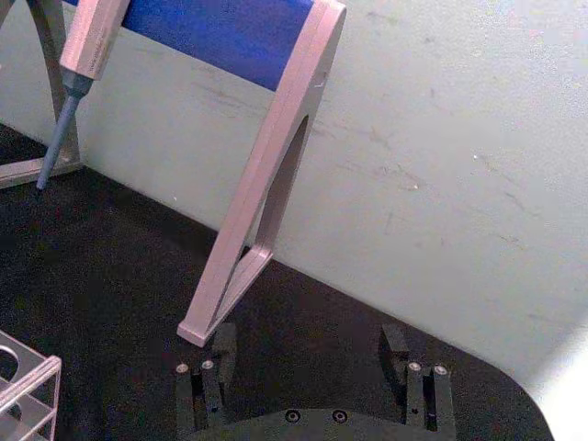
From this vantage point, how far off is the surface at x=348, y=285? 44.3 centimetres
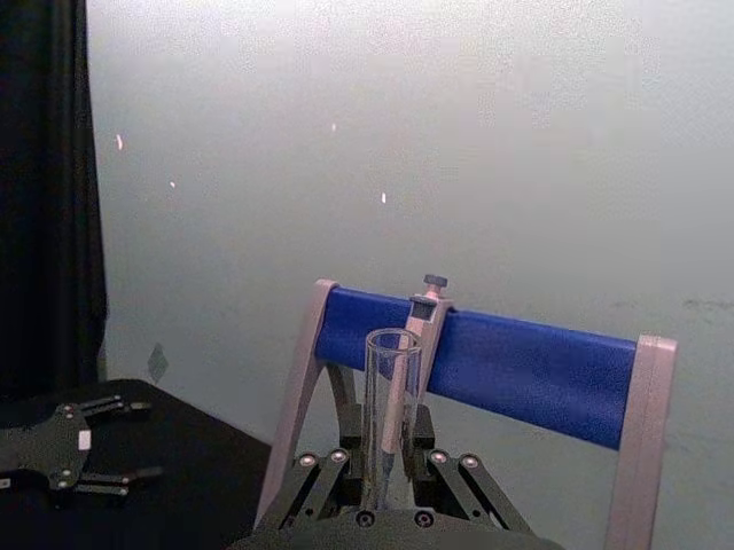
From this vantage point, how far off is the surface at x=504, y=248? 43.9 centimetres
